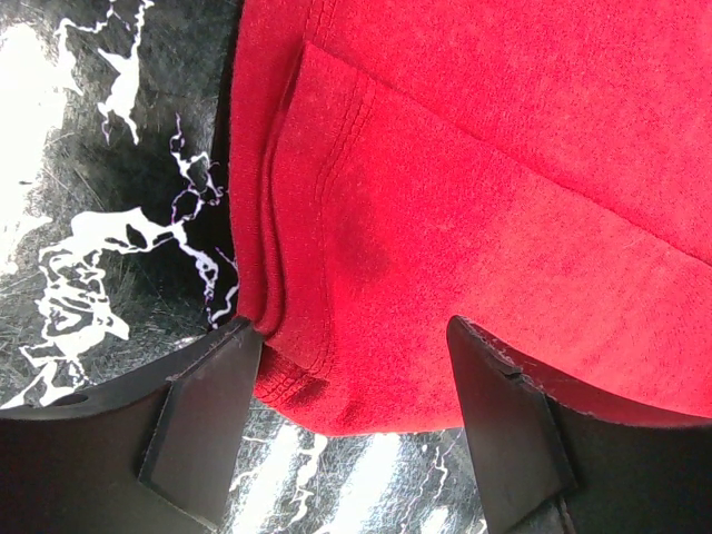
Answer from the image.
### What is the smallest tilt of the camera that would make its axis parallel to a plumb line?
34°

